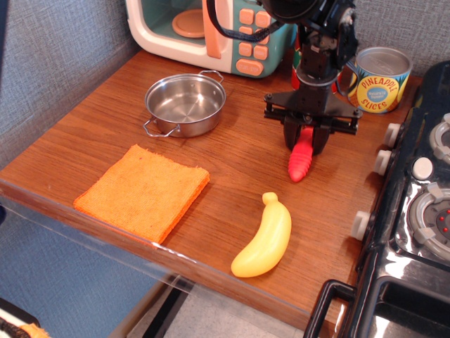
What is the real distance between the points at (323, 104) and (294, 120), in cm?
4.2
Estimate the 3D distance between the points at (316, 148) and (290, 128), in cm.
4.0
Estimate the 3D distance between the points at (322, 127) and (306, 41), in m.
0.101
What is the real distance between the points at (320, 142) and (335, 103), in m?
0.046
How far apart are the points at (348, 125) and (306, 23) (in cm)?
15.8
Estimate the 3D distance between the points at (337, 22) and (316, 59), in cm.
4.6
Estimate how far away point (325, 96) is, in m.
0.426
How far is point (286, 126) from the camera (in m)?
0.471
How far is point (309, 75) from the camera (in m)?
0.413
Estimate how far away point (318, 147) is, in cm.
48.1
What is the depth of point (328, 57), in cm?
38.5
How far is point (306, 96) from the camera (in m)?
0.433
